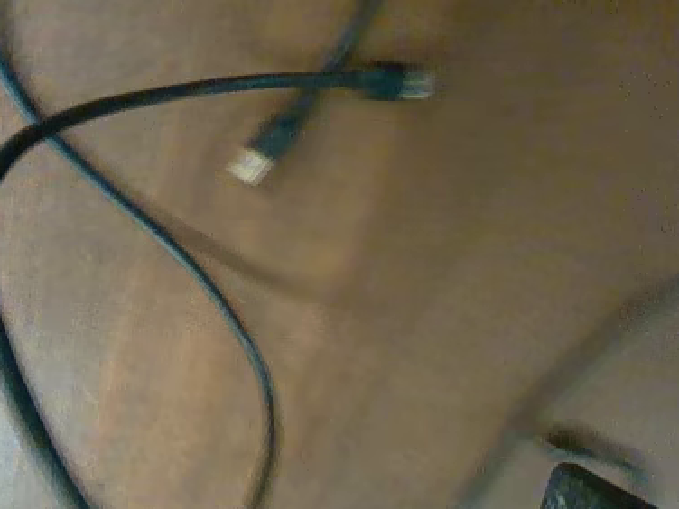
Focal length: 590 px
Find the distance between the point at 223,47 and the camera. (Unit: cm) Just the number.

24

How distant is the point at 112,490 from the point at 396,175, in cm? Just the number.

22

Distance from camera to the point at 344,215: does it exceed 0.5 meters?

no

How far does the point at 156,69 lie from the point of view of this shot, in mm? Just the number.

236

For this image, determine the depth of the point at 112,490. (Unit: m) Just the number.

0.30

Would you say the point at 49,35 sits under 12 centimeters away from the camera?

no

